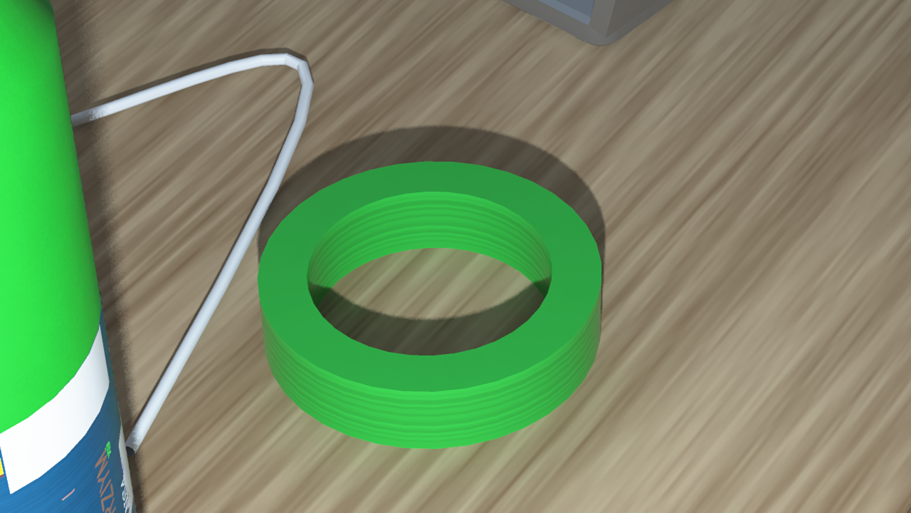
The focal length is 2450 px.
sensor-to-spot at pixel (594, 285) distance (cm) = 75.1
the spot at pixel (457, 479) z distance from camera (cm) = 72.5
depth excess of the spot at pixel (288, 65) over the spot at pixel (452, 394) (cm) = 15.6
distance between the spot at pixel (343, 232) and the spot at pixel (288, 65) (cm) = 11.5
measured depth of the spot at pixel (371, 449) (cm) = 73.5
